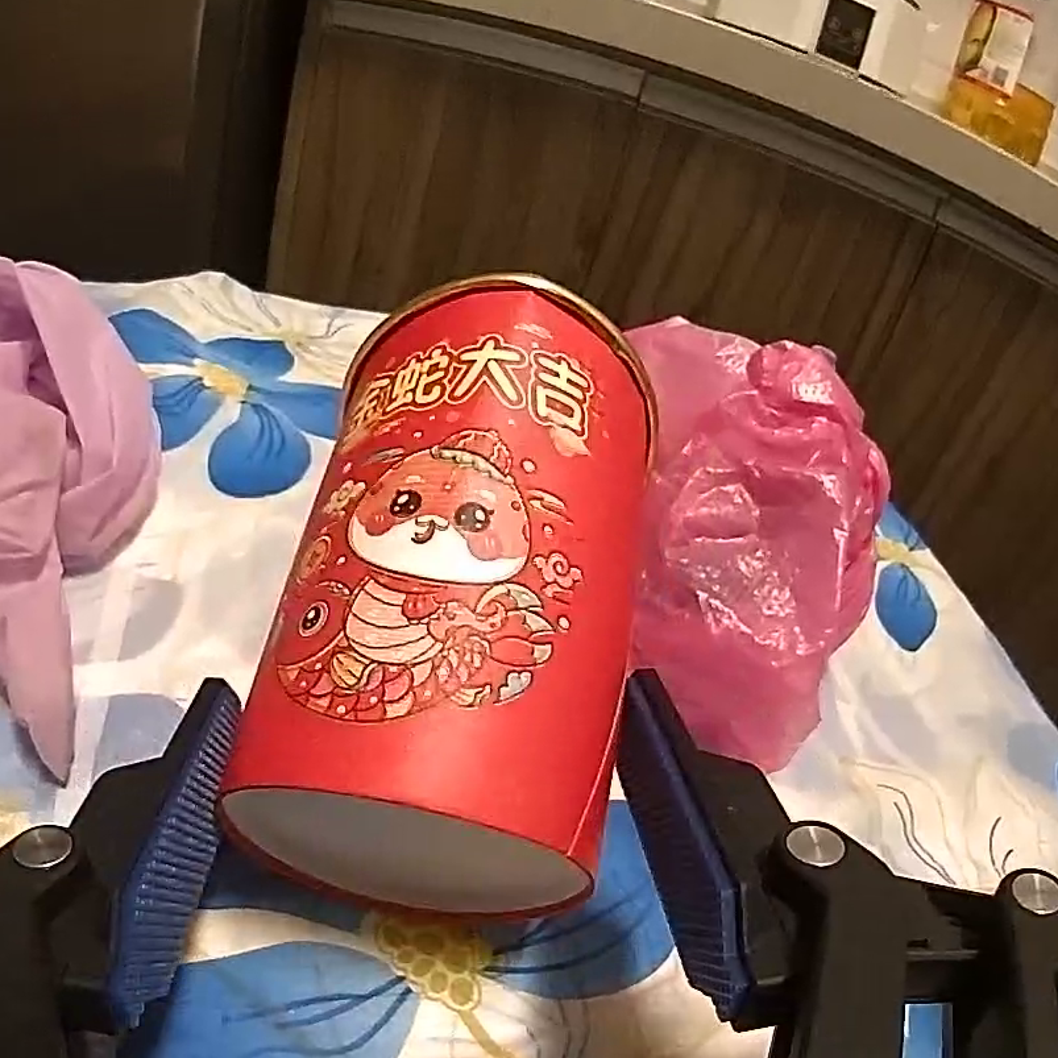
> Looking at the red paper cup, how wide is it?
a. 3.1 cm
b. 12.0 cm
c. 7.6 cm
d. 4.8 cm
d. 4.8 cm
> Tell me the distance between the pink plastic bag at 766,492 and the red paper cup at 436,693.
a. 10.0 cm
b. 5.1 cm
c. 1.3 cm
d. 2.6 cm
a. 10.0 cm
